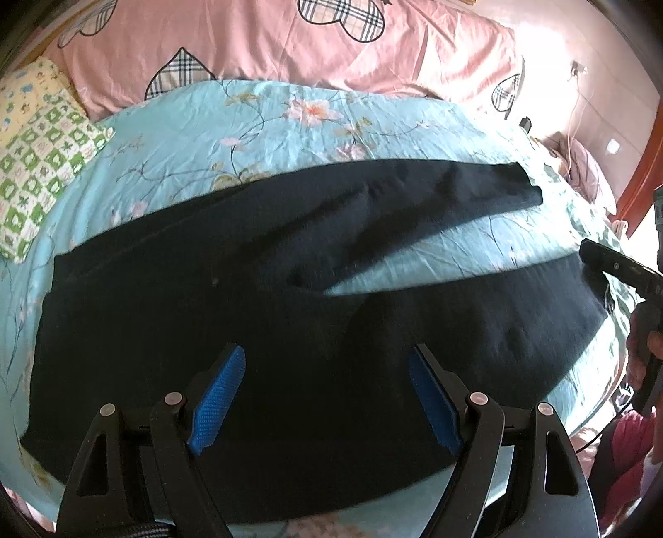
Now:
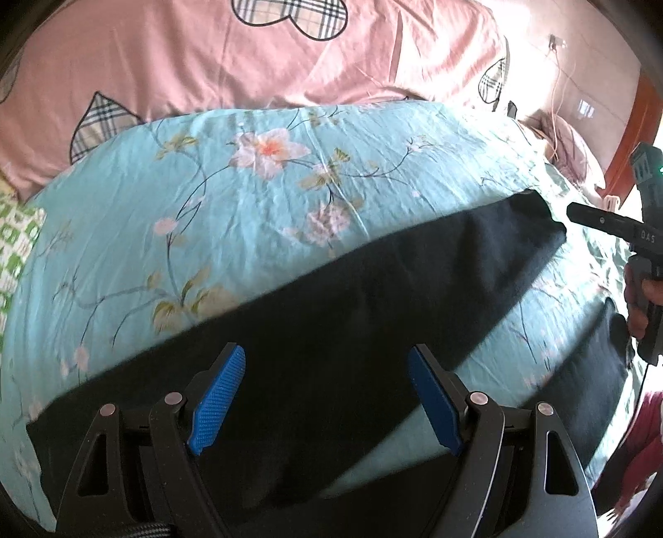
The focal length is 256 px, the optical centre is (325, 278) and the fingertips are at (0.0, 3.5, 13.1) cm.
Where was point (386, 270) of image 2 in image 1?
[385, 179]
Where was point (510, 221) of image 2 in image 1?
[489, 175]
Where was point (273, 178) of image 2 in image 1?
[314, 127]
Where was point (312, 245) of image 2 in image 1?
[336, 162]
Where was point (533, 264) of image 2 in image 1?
[504, 200]
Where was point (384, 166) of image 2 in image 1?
[396, 131]
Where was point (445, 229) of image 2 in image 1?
[432, 165]
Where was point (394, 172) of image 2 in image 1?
[402, 135]
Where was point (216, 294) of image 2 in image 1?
[265, 175]
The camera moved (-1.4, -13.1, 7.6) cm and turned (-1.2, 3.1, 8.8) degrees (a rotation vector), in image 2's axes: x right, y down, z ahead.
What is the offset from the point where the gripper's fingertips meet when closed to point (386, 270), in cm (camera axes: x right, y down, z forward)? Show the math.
Match in image 1: (385, 179)
Lens distortion: too large to triangulate
Depth by eye ≈ 20.8 cm
Right of the camera = (x - centre x) · depth / focal length = (386 - 325) · 20.8 / 256 = 5.0 cm
Down from the camera = (y - centre y) · depth / focal length = (270 - 278) · 20.8 / 256 = -0.7 cm
From the fingertips = (right, down, depth) - fingertips = (5.0, -0.7, 20.8) - (0.0, 3.5, 13.1) = (5.0, -4.2, 7.7) cm
Would closing now pinch that exact spot? no
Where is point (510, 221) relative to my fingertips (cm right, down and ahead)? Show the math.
Match in image 1: (489, 175)
Lens distortion: too large to triangulate
Depth by eye ≈ 24.3 cm
Right of the camera ≈ 22.2 cm
Down from the camera ≈ -6.9 cm
From the fingertips = (right, down, depth) - fingertips = (22.2, -6.9, 24.3) - (0.0, 3.5, 13.1) = (22.2, -10.4, 11.2) cm
Would closing now pinch that exact spot? no
